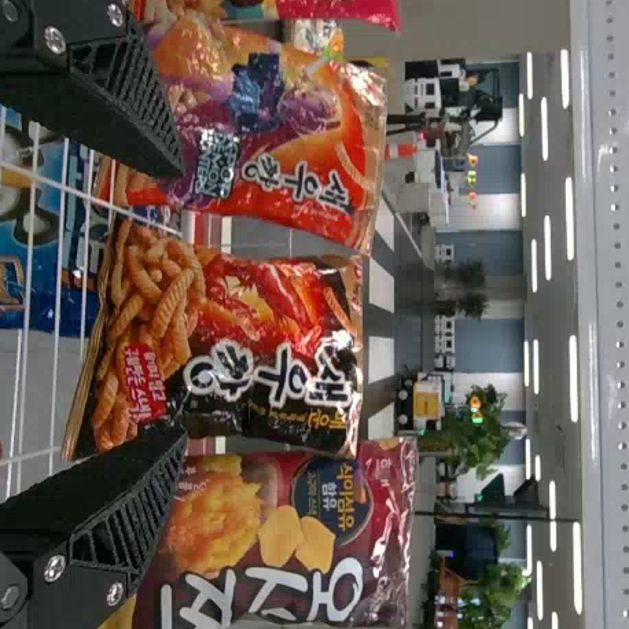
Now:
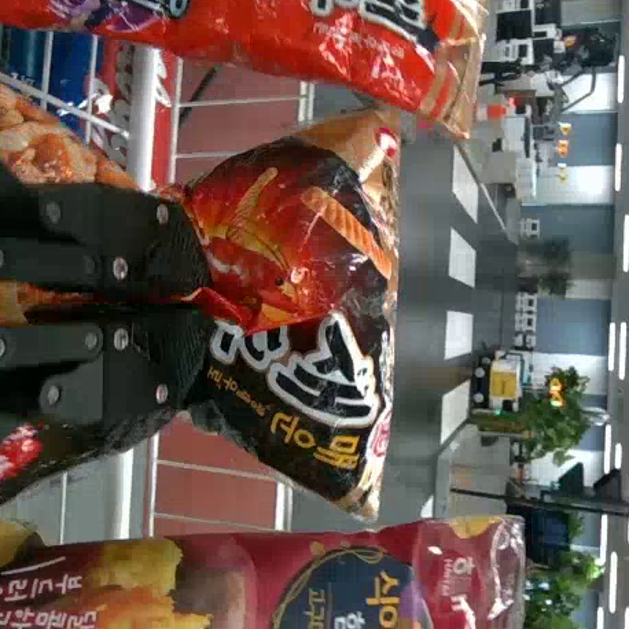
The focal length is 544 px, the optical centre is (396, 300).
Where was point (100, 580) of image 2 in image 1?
[205, 469]
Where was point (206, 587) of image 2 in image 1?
[256, 471]
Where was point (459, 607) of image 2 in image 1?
[384, 485]
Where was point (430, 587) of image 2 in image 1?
[369, 473]
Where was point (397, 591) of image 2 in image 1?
[352, 472]
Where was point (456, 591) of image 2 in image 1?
[382, 476]
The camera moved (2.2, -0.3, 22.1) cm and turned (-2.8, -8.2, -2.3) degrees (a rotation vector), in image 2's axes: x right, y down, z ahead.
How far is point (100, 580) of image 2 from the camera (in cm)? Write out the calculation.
In image 1: (205, 469)
Lens distortion: small
Corrected for the turn = (205, 469) rotated by (2.8, 8.2, 2.3) degrees = (285, 428)
Disparity in x = 285 − 100 = 185 px
Pixels from centre = 285 − 396 = -111 px
Depth = (focal length × move right − pixels from centre × move ahead) / disparity = (544 × 2.2 − (-111) × 22.1) / 185 = (1196.8 − (-2453.1)) / 185 = 3649.9 / 185 = 19.7 cm
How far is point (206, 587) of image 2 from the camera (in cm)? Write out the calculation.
In image 1: (256, 471)
Lens distortion: small
Corrected for the turn = (256, 471) rotated by (2.8, 8.2, 2.3) degrees = (332, 434)
Disparity in y = 434 − 587 = -153 px
Pixels from centre = 434 − 300 = 134 px
Depth = (focal length × move down − pixels from centre × move ahead) / disparity = (544 × (-0.3) − 134 × 22.1) / (-153) = (-163.2 − 2961.4) / (-153) = -3124.6 / (-153) = 20.4 cm
